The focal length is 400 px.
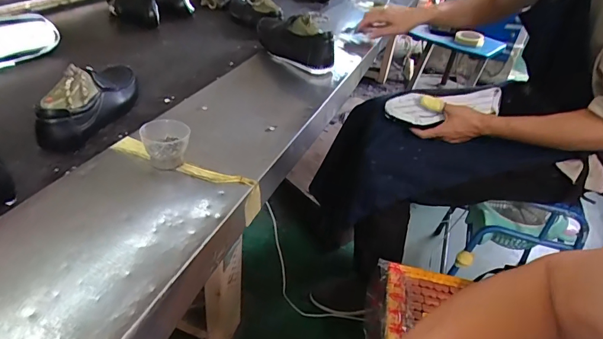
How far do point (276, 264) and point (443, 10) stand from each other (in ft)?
2.689

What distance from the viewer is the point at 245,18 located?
1.195 m

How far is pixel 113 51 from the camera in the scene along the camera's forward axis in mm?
991

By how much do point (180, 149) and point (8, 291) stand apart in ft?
0.810

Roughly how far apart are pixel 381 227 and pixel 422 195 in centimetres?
16.5

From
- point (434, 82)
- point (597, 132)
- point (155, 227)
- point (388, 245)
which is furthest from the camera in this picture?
point (434, 82)

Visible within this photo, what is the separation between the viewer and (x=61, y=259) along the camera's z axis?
41.1cm

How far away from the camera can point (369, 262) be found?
1.120 m

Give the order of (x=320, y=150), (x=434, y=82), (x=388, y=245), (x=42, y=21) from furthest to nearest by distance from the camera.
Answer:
(x=434, y=82) → (x=320, y=150) → (x=388, y=245) → (x=42, y=21)

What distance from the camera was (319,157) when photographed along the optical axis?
5.092ft

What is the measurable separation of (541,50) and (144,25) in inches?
38.83

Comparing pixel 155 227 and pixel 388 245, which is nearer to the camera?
pixel 155 227

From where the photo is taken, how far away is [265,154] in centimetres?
63.5

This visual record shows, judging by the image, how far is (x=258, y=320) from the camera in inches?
42.21

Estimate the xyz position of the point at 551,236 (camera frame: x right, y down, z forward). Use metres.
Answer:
(0.618, 0.166, 0.984)

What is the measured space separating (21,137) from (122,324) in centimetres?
44.9

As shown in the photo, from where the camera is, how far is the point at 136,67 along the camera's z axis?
0.912 m

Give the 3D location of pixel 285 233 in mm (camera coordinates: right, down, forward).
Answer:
(-54, 222, 1377)

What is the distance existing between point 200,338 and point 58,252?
0.671m

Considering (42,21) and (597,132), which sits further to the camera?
(42,21)

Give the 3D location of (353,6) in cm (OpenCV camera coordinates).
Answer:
(17.4, -54.2, 132.2)

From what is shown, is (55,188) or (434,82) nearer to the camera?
(55,188)

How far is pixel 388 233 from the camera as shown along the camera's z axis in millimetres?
1033
